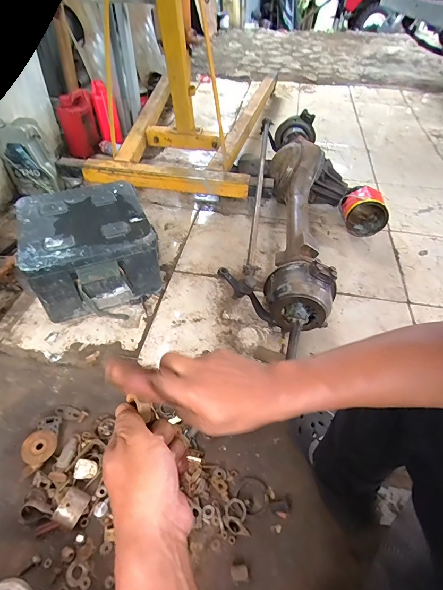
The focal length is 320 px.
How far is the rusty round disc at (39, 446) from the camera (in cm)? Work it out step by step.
Opposite edges: (52, 431), (24, 463)
True size ≈ 9.5 cm
Apparent size = sqrt((52 - 24)^2 + (463 - 431)^2) = 43 px
Depth = focal length * true size / apparent size = 320 * 9.5 / 43 = 70.7 cm
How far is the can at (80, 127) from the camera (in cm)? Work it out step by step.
Opposite edges: (70, 92), (86, 158)
True size ≈ 31.9 cm
Apparent size = sqrt((86 - 70)^2 + (158 - 92)^2) = 68 px
Depth = focal length * true size / apparent size = 320 * 31.9 / 68 = 150.1 cm
